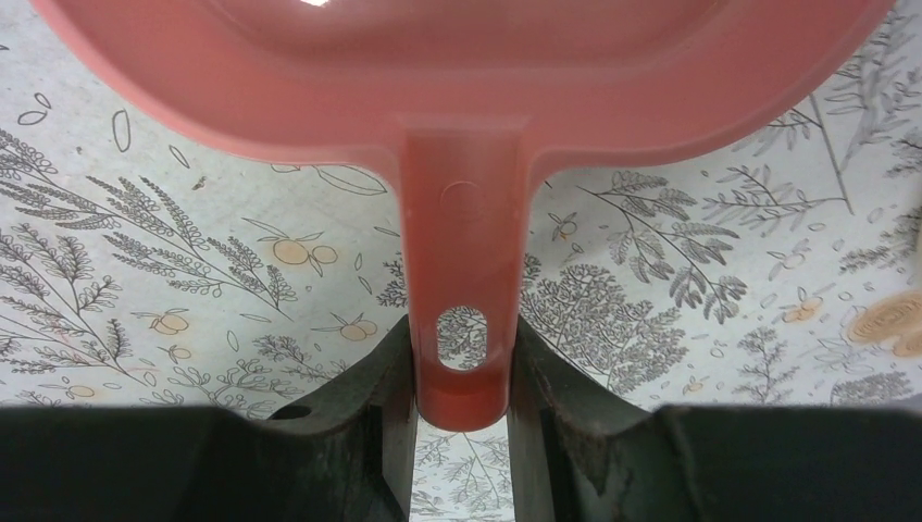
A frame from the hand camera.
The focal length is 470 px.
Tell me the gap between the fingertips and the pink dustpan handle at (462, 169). approx. 6.9 cm
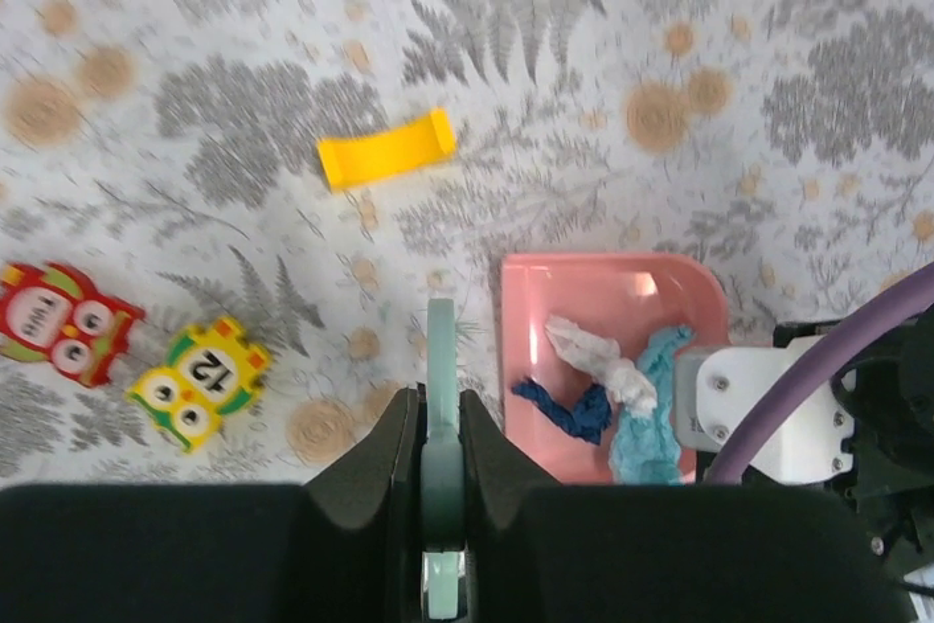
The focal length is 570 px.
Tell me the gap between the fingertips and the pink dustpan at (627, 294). approx. 24.6 cm
